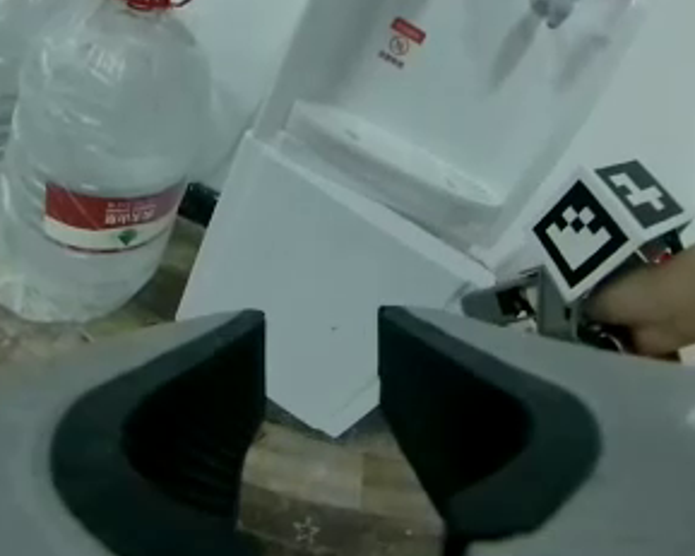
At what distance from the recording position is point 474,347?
9.6cm

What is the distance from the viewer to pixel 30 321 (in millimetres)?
464

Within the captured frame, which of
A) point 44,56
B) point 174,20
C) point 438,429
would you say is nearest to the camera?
point 438,429

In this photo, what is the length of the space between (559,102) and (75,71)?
506mm

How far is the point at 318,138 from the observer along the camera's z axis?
1.068 ft

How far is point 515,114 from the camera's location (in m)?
0.332

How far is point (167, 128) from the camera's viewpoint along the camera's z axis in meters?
0.372

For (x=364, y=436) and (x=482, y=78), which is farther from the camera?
(x=364, y=436)

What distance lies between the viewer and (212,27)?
481mm

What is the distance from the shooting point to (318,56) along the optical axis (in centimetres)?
29.2

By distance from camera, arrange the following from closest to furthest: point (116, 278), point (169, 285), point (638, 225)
point (638, 225) < point (116, 278) < point (169, 285)

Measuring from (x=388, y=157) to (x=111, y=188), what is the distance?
1.070ft

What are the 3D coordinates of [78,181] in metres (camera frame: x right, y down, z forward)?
(-0.314, -0.089, 0.353)

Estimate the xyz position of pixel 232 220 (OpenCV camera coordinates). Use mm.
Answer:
(-137, -63, 418)

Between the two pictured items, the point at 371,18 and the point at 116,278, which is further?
the point at 116,278

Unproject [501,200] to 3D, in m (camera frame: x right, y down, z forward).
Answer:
(0.168, -0.075, 0.375)

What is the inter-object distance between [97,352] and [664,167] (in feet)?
3.109

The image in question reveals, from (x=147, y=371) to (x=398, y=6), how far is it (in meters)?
0.346

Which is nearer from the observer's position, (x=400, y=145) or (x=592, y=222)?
(x=592, y=222)

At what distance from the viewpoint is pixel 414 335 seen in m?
0.106

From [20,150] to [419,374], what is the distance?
0.510 meters

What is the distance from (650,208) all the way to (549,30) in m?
0.208

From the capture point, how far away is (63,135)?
1.012ft
